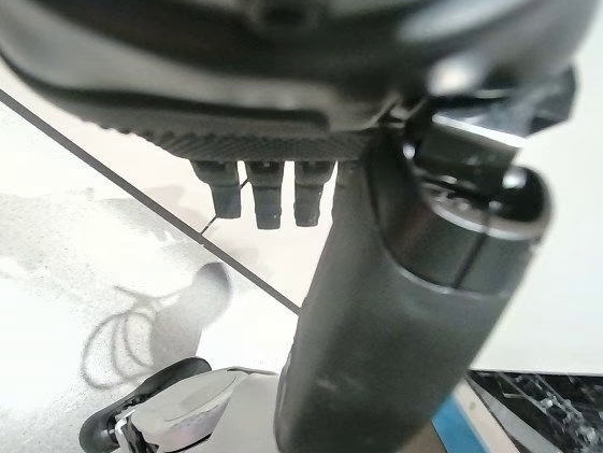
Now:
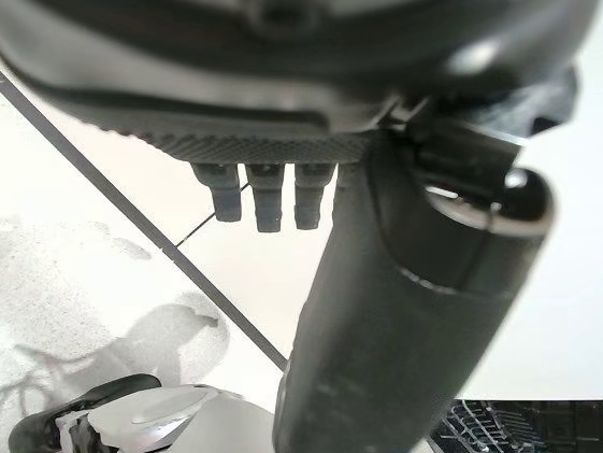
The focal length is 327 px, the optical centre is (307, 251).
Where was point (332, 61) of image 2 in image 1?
on the gripper
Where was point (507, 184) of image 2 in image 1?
on the gripper
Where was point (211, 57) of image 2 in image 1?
on the gripper
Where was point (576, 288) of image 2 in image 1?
out of view
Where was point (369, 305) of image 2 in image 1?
on the gripper
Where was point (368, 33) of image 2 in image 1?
on the gripper
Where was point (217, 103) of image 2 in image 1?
on the gripper
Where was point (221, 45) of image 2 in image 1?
on the gripper
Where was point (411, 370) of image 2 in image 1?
on the gripper
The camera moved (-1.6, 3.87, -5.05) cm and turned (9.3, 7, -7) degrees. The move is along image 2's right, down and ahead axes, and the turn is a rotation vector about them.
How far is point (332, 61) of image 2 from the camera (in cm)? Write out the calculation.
In image 1: it moves with the camera, so can't triangulate
Estimated depth: about 4.9 cm
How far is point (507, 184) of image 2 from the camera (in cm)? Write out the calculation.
In image 1: it moves with the camera, so can't triangulate
Estimated depth: about 5.0 cm
